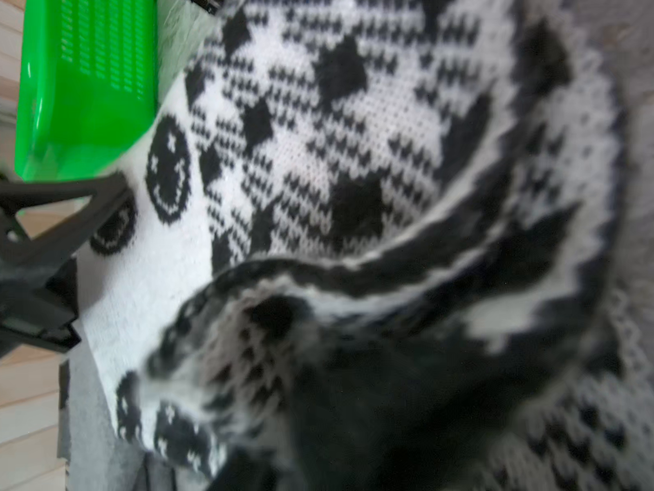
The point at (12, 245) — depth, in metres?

Somewhere near 0.133 m.

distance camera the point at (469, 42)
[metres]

The point at (469, 42) sits about 0.069 m away.

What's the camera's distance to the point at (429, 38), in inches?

Close to 2.9 in.

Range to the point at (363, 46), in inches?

3.4 in from the camera.

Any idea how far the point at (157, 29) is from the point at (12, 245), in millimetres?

Roughly 292 mm.

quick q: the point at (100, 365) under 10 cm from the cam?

Nope

